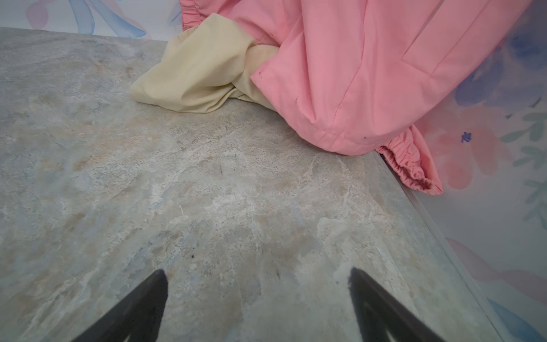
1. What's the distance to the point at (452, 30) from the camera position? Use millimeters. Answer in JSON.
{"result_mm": 182}
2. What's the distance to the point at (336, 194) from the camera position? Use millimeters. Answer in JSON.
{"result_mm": 236}
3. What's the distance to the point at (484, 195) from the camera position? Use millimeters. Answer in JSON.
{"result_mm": 236}
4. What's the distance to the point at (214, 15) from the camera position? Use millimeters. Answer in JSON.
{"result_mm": 215}
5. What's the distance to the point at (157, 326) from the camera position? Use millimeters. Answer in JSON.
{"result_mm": 87}
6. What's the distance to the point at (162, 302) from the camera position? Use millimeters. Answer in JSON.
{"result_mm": 92}
